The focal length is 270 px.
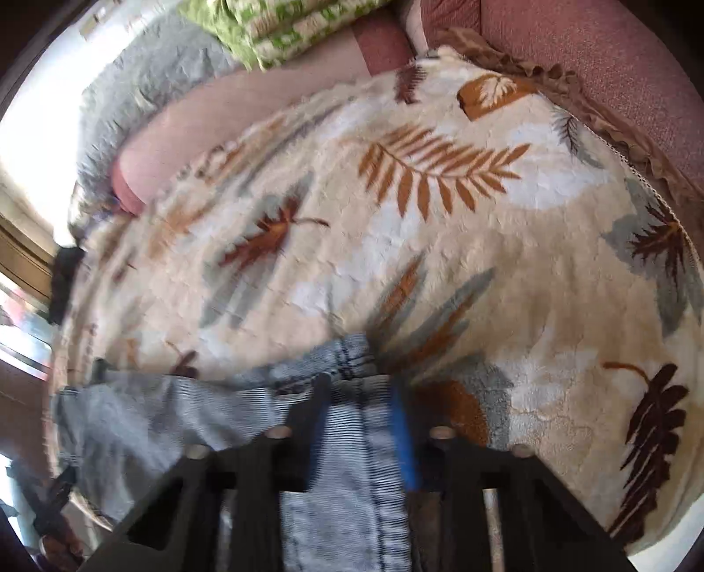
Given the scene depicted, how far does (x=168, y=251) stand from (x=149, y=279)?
0.049 metres

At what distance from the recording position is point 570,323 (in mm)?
113

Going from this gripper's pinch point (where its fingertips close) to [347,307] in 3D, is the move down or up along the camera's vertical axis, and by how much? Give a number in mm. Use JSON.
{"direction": "up", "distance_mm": 38}

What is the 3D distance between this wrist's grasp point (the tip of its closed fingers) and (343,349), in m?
0.022

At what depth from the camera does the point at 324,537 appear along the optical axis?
98 millimetres

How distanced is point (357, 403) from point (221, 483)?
0.228 ft

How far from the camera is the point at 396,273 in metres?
0.165

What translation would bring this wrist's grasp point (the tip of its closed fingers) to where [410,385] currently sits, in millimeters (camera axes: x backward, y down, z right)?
(-3, 2, 26)

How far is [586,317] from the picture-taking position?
111 millimetres

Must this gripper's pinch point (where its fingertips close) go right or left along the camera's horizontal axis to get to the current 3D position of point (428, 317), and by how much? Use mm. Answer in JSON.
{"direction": "right", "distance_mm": 39}

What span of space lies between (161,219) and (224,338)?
35.3cm

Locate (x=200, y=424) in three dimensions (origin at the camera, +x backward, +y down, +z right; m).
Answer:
(-0.151, 0.079, -0.108)

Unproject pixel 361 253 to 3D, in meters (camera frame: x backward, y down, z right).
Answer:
(-0.182, -0.039, 0.003)

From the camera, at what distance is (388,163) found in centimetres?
21.7

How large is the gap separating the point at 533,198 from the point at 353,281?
14.9 cm

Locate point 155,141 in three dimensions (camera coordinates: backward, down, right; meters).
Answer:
(-0.391, -0.387, -0.461)

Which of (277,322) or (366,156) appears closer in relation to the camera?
(277,322)

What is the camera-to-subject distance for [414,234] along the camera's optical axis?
175 millimetres

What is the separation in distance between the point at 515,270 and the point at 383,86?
15.17 inches

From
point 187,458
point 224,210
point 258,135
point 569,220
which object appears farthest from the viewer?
point 258,135

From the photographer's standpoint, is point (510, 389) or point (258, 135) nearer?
point (510, 389)

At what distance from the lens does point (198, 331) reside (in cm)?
21.2

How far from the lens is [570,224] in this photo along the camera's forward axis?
0.137 meters

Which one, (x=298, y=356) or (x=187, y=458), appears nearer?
(x=187, y=458)

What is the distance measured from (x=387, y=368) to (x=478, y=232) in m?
0.105

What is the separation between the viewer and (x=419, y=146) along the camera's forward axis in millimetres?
216

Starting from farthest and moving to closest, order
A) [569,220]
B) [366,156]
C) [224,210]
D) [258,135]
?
[258,135] > [224,210] > [366,156] > [569,220]
